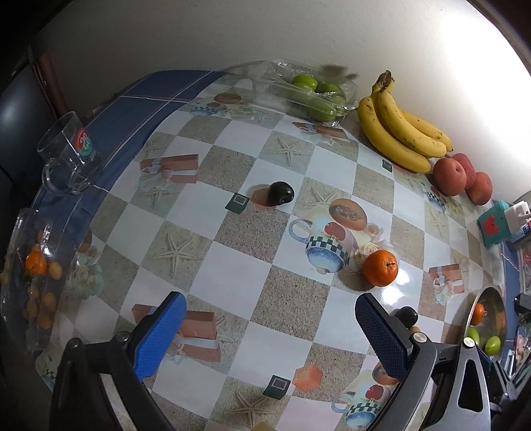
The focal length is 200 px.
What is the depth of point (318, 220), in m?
0.231
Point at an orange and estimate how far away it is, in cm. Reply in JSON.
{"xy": [380, 267], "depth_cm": 18.3}
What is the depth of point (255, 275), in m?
0.202
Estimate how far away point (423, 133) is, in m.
0.256
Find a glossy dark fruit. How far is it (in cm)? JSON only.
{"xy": [281, 193], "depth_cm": 21.8}
